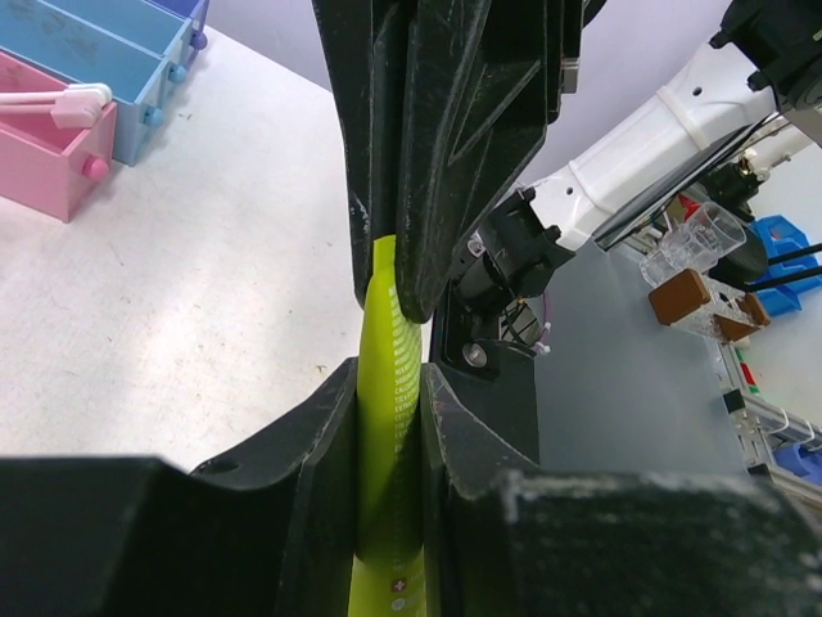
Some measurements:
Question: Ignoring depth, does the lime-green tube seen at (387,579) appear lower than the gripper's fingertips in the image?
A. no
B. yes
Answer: B

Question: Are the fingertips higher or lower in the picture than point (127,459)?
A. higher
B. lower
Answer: A

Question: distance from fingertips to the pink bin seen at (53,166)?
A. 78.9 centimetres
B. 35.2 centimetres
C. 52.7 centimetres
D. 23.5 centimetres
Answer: B

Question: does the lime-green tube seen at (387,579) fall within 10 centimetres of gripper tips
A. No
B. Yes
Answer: B

